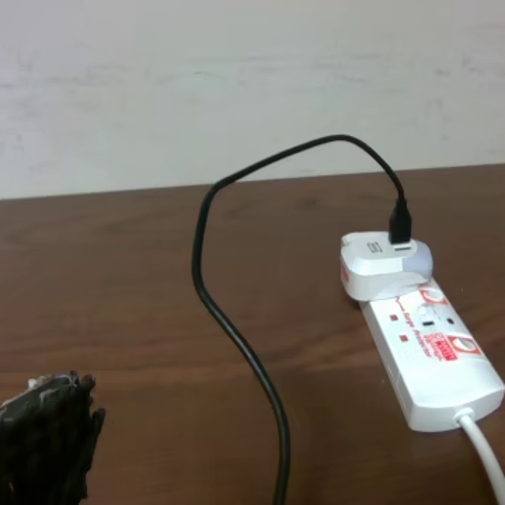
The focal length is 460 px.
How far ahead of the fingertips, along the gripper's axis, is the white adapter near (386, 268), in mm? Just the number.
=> 232
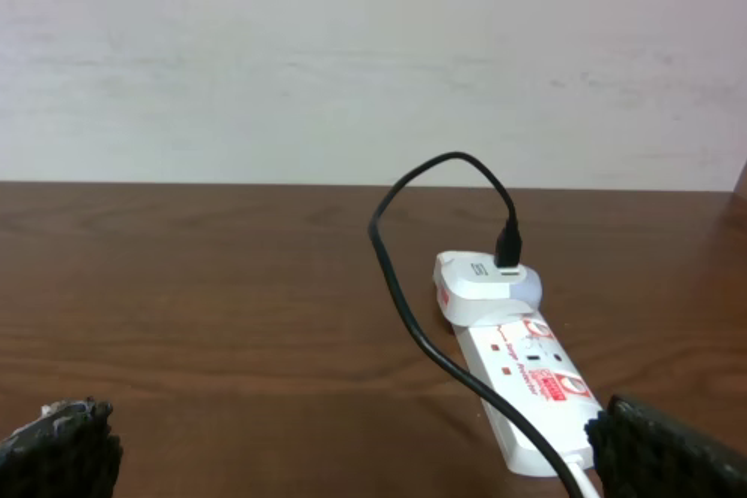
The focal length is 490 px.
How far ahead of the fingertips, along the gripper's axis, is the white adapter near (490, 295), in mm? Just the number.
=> 224
